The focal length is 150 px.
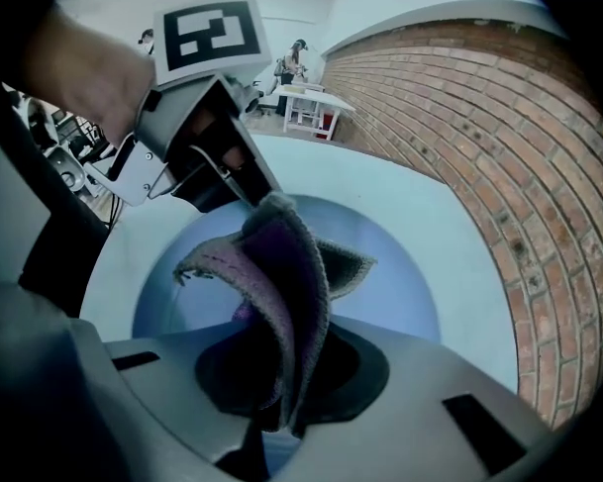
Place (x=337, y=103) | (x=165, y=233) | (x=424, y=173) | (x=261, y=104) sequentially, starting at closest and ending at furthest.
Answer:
1. (x=165, y=233)
2. (x=424, y=173)
3. (x=337, y=103)
4. (x=261, y=104)

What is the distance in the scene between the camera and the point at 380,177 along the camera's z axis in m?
0.28

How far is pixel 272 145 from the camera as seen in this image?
26.8 cm

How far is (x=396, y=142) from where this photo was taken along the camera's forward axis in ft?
2.03

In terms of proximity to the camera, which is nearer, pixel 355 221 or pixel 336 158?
pixel 355 221

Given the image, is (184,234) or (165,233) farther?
(165,233)

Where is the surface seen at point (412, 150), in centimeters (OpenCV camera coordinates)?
(51.0, -40.8, 52.8)

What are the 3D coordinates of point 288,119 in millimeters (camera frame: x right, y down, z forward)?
(-95, -920, 934)

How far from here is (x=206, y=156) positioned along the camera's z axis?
0.08m

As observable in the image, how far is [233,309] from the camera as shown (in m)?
0.12

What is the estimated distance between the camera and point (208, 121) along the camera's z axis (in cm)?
6.6

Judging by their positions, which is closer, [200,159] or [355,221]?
[200,159]

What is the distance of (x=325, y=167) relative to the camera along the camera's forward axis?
255mm

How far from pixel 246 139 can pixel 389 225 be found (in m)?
0.21

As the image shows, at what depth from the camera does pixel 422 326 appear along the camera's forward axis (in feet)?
0.38

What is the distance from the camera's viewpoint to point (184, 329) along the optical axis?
101mm

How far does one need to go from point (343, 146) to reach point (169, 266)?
39.9 centimetres

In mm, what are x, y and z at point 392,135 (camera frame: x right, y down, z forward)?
(503, -577, 640)

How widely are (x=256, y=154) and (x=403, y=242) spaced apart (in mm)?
215

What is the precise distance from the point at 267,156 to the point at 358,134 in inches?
44.99

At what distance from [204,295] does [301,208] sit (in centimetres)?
12.3

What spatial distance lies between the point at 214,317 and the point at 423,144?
2.752ft

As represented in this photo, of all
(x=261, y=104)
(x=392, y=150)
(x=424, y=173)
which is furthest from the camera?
(x=261, y=104)
